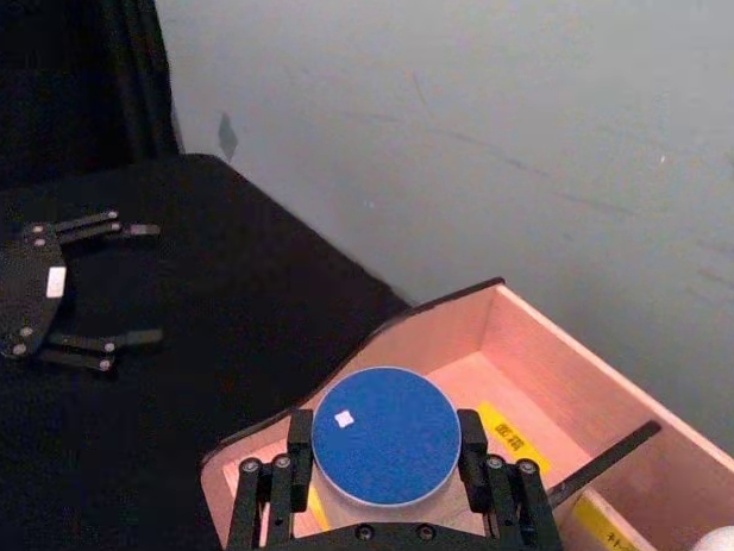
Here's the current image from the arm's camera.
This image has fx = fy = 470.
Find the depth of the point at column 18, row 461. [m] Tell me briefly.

Somewhere near 0.318 m.

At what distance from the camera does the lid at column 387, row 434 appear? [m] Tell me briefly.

0.145 m or so.

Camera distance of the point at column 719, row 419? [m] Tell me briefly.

Maybe 0.274 m.

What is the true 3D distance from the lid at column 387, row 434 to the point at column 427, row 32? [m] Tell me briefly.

The distance is about 0.303 m.

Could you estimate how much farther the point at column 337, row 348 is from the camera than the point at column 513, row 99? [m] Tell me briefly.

It's 0.117 m deeper.

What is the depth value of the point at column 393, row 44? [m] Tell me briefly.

It's roughly 0.373 m from the lens.

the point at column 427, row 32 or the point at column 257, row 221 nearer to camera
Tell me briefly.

The point at column 427, row 32 is closest.

